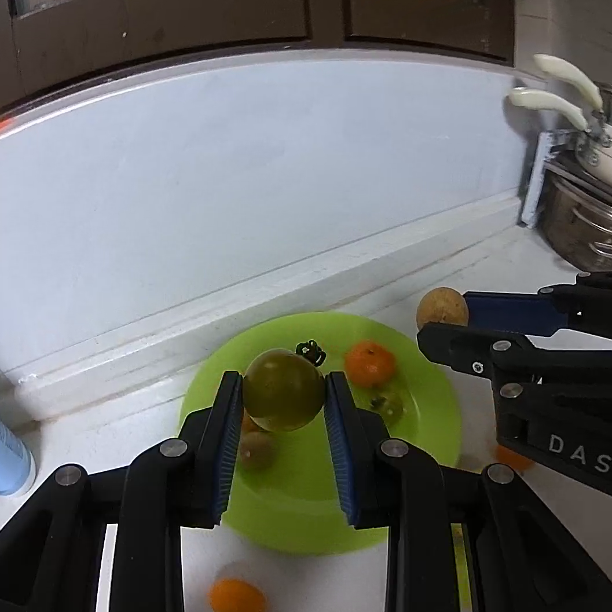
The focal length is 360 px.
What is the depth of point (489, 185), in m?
0.427
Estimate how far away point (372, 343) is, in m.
0.281
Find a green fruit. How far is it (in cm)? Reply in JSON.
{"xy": [282, 388], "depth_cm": 10.6}
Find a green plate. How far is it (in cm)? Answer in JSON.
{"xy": [285, 508], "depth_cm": 21.1}
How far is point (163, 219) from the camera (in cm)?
25.4
